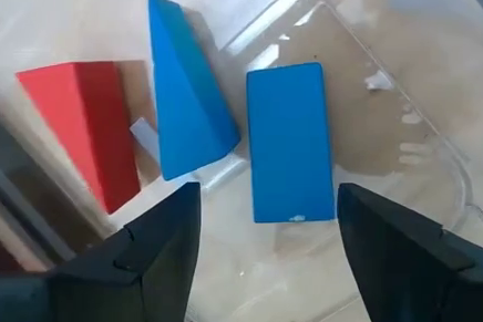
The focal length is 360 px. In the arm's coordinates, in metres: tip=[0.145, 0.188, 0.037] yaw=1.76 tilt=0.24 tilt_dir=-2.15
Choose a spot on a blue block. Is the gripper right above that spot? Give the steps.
Blue block: at (290, 145)
Where the gripper would land: (274, 184)
Gap right in the image ≈ 0.006 m
Gap up in the image ≈ 0.014 m
Image right, in the arm's axes = (cos(yaw), sin(yaw)) = (cos(1.76), sin(1.76)) = (-0.188, 0.982)
Image up, in the arm's axes = (-sin(yaw), cos(yaw)) = (-0.982, -0.188)
Move = gap right × image right + gap up × image up = 0.006 × (-0.188, 0.982) + 0.014 × (-0.982, -0.188) = (-0.015, 0.003) m
New position = tip + move = (0.145, 0.188) + (-0.015, 0.003) = (0.130, 0.191) m
Length of the move = √((-0.015)² + 0.003²) = 0.015 m
Lined up (within 0.02 m)? 0.015 < 0.02, so yes
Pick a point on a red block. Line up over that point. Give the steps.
Red block: at (75, 93)
Where the gripper would land: (274, 184)
Gap right in the image ≈ -0.073 m
Gap up in the image ≈ 0.033 m
Image right, in the arm's axes = (cos(yaw), sin(yaw)) = (cos(1.76), sin(1.76)) = (-0.188, 0.982)
Image up, in the arm's axes = (-sin(yaw), cos(yaw)) = (-0.982, -0.188)
Move = gap right × image right + gap up × image up = -0.073 × (-0.188, 0.982) + 0.033 × (-0.982, -0.188) = (-0.019, -0.078) m
New position = tip + move = (0.145, 0.188) + (-0.019, -0.078) = (0.126, 0.110) m
Length of the move = √((-0.019)² + (-0.078)²) = 0.080 m
Lined up to begin with (within 0.02 m)? 0.080 ≥ 0.02, so no
